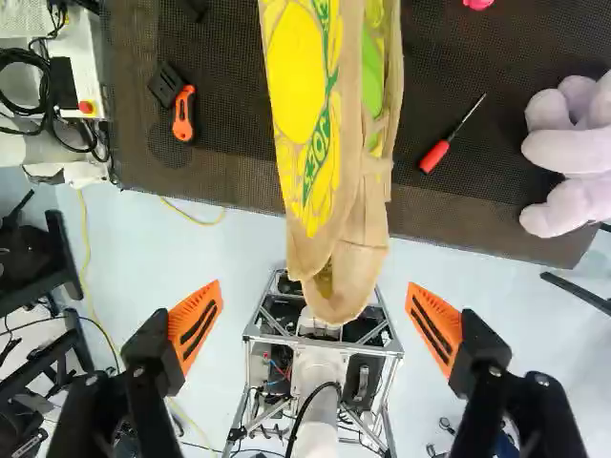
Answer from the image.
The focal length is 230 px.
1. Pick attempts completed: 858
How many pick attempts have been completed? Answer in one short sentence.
858 pick attempts have been completed.
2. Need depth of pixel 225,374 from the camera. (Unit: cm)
Close to 164.7 cm.
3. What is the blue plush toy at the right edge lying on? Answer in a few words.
The plush is pale purple, not blue; it's on the dark table.
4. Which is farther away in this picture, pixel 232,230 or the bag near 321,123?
That would be pixel 232,230.
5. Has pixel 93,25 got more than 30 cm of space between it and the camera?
yes
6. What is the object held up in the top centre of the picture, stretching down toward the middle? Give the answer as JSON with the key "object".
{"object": "bag"}
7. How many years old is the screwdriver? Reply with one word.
Unknown
